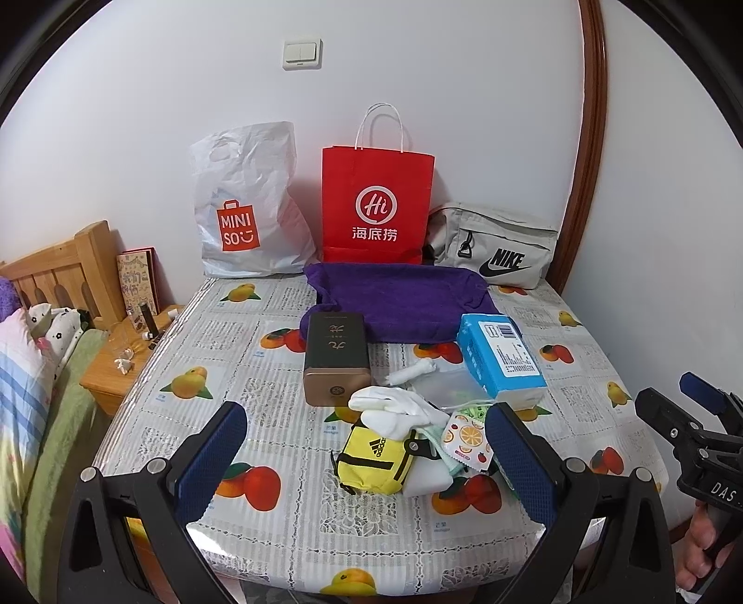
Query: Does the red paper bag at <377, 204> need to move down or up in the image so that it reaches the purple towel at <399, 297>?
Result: Down.
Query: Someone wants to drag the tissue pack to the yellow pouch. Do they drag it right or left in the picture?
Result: Left.
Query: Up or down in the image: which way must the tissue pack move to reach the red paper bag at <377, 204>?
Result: Up.
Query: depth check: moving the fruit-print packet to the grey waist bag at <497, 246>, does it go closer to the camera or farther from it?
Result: Farther.
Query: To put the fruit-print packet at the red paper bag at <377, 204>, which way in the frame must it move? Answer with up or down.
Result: Up.
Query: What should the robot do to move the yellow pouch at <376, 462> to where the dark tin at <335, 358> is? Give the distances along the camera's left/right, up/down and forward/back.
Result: Left by 4.7 centimetres, up by 10.1 centimetres, forward by 7.2 centimetres.
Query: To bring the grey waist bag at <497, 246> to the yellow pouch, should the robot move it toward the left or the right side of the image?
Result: Left.
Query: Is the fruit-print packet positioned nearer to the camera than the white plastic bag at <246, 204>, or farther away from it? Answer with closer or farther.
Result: Closer.
